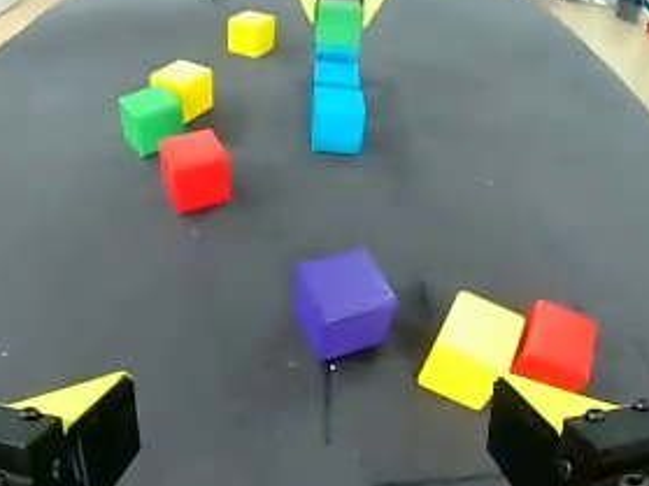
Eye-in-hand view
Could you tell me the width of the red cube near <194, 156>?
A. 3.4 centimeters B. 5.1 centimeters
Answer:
A.
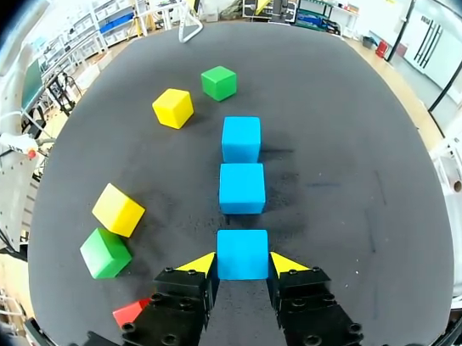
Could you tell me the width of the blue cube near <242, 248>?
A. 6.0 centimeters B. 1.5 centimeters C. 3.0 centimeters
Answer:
C.
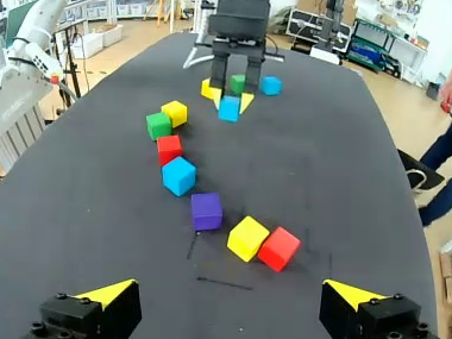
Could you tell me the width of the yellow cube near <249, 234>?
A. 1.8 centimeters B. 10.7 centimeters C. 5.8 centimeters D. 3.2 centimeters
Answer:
D.
